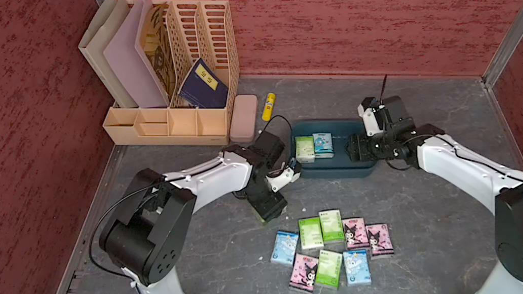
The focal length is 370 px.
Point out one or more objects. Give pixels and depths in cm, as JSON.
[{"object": "green tissue pack", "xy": [331, 221], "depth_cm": 89.1}, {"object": "green tissue pack", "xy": [311, 235], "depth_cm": 86.8}, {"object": "pink Kuromi pack", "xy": [379, 236], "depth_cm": 86.8}, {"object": "green tissue pack bottom", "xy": [329, 267], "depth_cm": 82.2}, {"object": "gold patterned book", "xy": [158, 46], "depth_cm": 103.7}, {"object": "pink Kuromi pack bottom", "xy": [304, 269], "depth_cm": 81.8}]
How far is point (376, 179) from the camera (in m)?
0.997
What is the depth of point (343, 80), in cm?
123.4
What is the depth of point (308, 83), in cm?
122.4
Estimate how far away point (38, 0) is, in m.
0.783
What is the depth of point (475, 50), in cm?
119.7
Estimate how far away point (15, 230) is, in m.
0.725
